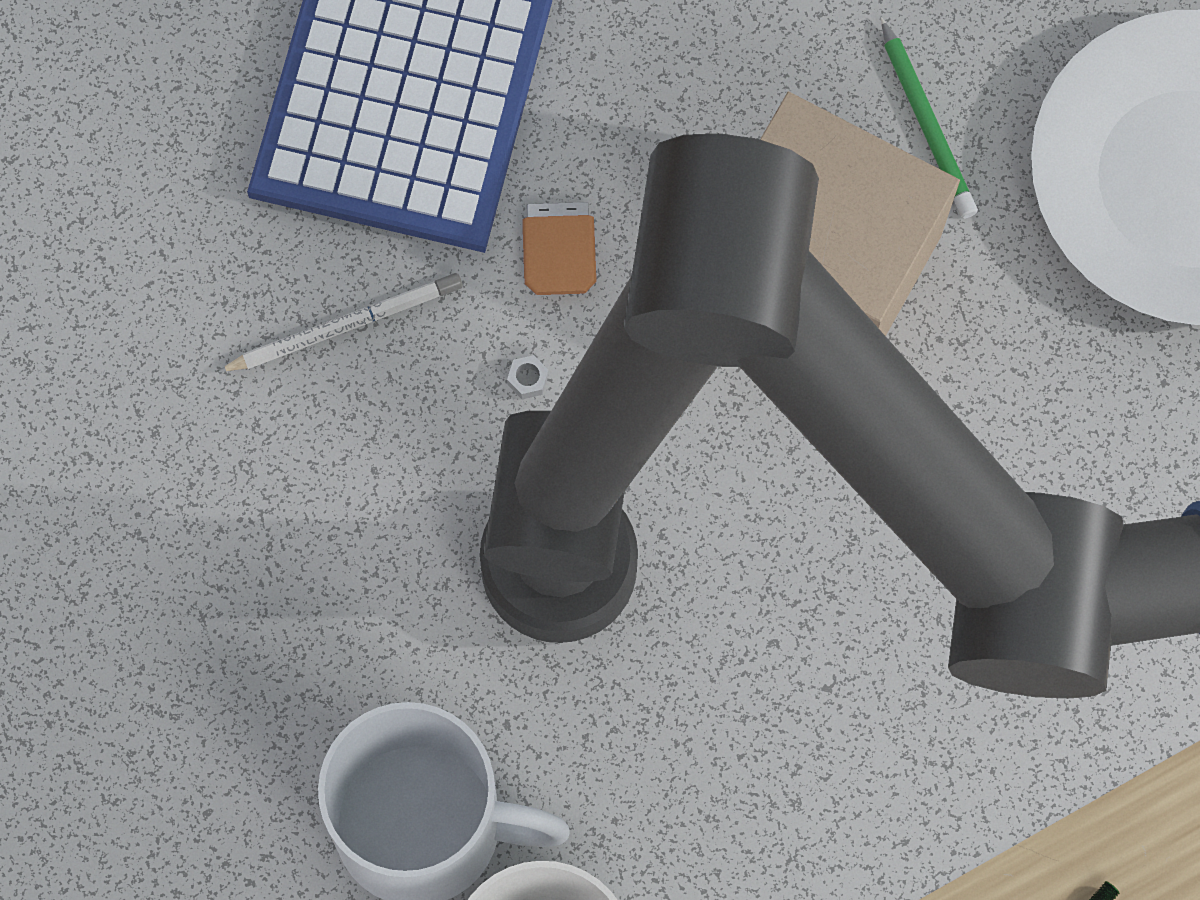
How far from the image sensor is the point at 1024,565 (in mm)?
1190

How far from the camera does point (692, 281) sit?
1096mm

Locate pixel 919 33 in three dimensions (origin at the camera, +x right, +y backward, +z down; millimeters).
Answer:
(174, -1713, -226)

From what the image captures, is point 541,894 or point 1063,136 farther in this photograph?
point 1063,136

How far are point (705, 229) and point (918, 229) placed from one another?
1.657 feet

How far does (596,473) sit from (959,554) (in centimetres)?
22.0

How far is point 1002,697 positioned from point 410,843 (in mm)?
311

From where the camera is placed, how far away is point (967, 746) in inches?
63.22

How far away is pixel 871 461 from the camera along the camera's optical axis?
3.796 feet

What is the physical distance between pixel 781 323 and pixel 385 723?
491 mm

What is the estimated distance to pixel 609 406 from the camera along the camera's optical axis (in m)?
1.26

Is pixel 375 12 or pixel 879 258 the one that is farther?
pixel 375 12

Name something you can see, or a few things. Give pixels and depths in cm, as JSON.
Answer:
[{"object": "plug", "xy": [559, 248], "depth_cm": 166.9}, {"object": "nut", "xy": [521, 366], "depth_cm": 165.1}]

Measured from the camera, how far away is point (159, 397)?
1.65 meters

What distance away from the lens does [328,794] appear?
1517mm

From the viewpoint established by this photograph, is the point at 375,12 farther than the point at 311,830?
Yes

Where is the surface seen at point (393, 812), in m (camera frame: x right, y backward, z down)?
(-0.104, -1.590, 0.183)

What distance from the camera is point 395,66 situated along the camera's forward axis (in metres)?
1.69
